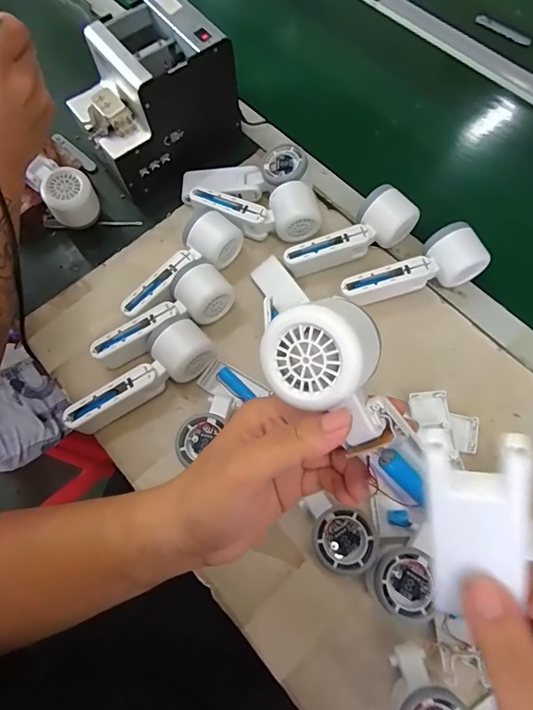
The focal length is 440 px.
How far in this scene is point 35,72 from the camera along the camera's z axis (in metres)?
0.425

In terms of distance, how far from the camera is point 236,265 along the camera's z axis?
567 mm

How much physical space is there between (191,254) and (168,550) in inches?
13.67

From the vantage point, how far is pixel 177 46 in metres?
0.526

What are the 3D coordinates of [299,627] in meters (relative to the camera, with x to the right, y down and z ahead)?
(0.031, 0.253, 0.406)

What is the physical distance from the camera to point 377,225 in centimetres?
51.5

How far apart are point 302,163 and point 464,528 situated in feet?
1.518

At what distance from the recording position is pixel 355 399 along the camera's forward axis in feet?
0.777

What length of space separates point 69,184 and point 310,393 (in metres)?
0.448

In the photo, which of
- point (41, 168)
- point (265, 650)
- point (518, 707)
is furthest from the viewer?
point (41, 168)

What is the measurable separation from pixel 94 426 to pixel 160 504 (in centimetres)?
24.2

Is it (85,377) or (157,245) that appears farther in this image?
(157,245)

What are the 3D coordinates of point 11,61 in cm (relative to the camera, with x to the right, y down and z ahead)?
(-23.3, -26.8, 39.9)

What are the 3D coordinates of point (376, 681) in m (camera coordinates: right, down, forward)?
(0.098, 0.290, 0.388)

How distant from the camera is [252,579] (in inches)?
16.57

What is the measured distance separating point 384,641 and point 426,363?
10.87 inches

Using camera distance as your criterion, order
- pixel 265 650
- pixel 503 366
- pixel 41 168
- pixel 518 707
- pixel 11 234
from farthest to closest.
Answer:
1. pixel 41 168
2. pixel 503 366
3. pixel 11 234
4. pixel 265 650
5. pixel 518 707

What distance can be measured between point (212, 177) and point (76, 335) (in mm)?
266

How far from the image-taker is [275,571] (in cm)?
42.3

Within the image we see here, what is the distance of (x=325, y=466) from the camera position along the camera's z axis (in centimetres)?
29.1

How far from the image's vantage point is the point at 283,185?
1.734ft

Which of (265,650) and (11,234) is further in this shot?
(11,234)
